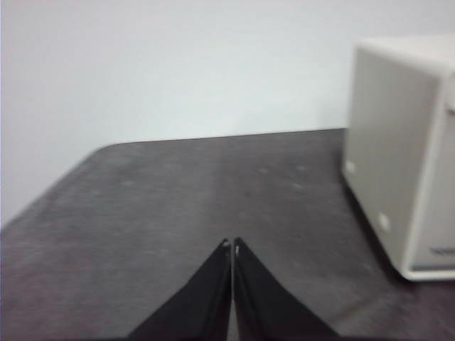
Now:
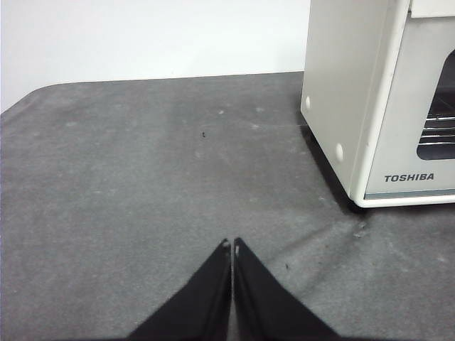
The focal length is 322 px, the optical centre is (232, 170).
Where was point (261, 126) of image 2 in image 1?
[303, 186]
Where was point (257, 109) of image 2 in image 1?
[299, 167]
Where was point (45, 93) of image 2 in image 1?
[106, 153]
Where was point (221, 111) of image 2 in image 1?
[264, 171]
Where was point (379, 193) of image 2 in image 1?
[427, 266]
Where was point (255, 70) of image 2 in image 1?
[296, 128]
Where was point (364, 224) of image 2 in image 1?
[412, 297]
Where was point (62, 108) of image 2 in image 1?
[120, 167]
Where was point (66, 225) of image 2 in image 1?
[122, 285]
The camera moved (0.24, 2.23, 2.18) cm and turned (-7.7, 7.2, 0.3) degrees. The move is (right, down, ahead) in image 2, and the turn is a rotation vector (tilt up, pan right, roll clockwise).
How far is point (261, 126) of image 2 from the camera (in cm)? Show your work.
In image 1: (303, 186)
Lens distortion: small
With the camera's turn undone = (303, 186) rotated by (7.7, -7.2, -0.3) degrees = (262, 142)
Parallax in y = 142 - 126 = 16 px
Pixels from centre = 142 - 170 = -28 px
Depth = (focal length * move down - pixels from centre * move ahead) / parallax = (322 * 2.23 - (-28) * 2.18) / 16 = (718.06 - (-61.04)) / 16 = 779.1 / 16 = 48.7 cm
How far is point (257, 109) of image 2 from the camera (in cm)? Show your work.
In image 1: (299, 167)
Lens distortion: small
With the camera's turn undone = (299, 167) rotated by (7.7, -7.2, -0.3) degrees = (258, 124)
Parallax in y = 124 - 109 = 15 px
Pixels from centre = 124 - 170 = -46 px
Depth = (focal length * move down - pixels from centre * move ahead) / parallax = (322 * 2.23 - (-46) * 2.18) / 15 = (718.06 - (-100.28)) / 15 = 818.34 / 15 = 54.6 cm
